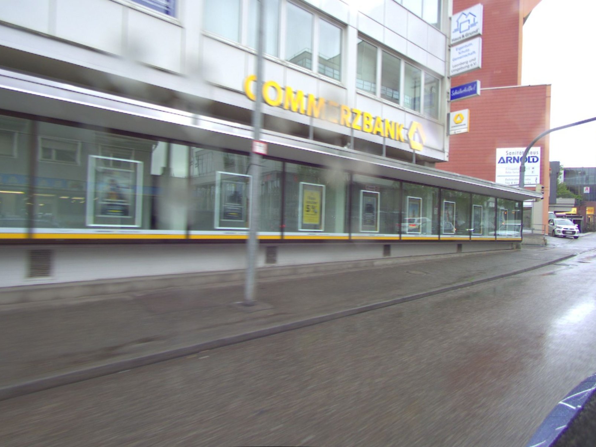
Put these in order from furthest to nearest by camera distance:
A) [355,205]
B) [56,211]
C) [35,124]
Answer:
[355,205]
[56,211]
[35,124]

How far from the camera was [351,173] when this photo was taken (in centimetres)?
1067

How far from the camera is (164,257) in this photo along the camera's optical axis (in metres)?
7.52

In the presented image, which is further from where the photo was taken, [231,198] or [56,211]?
[231,198]

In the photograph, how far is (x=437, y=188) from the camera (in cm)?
1502

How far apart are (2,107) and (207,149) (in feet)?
12.0

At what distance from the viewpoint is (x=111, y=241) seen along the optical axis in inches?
254

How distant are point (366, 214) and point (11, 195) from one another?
9010 millimetres

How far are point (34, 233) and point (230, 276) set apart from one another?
12.3ft

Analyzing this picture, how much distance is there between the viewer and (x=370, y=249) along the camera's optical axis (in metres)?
12.0

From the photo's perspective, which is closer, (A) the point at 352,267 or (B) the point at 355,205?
(A) the point at 352,267

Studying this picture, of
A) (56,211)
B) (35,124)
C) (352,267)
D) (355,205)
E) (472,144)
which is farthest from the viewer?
(472,144)

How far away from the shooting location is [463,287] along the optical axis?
8.67 m

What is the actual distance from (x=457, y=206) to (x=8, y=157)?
14.7 metres

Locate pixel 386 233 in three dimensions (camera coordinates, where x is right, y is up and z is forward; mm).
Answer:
(2759, -299, 11825)

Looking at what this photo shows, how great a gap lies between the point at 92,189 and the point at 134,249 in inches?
53.3

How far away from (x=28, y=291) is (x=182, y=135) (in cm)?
370

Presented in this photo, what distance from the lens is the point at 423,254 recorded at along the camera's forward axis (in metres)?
13.5

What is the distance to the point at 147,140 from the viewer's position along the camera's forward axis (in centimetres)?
723

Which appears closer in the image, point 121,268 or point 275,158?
point 121,268

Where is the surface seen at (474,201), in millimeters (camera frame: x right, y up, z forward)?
(8261, 991, 17971)

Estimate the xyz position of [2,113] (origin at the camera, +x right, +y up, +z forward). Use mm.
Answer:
(-4510, 1619, 5350)

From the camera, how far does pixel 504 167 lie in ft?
99.8
